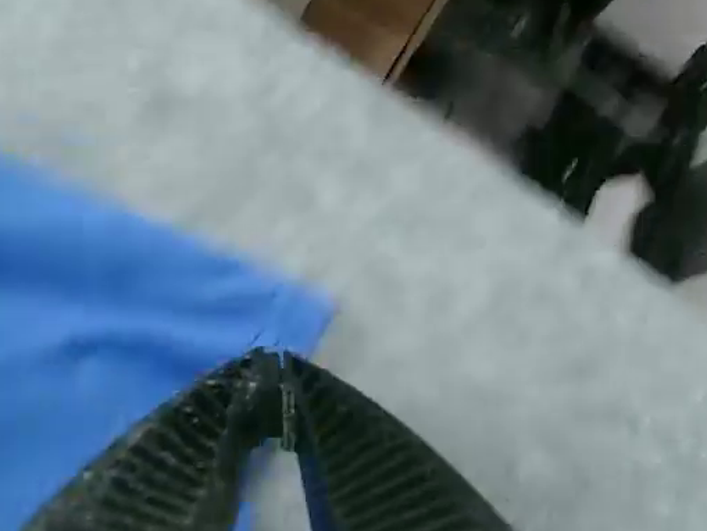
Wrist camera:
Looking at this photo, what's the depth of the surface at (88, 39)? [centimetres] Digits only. 24.6
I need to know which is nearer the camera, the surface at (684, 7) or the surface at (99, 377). surface at (99, 377)
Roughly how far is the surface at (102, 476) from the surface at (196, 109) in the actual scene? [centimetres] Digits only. 17.2
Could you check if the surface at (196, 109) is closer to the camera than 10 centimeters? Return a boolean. false
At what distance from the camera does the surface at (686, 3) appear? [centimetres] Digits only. 118.4
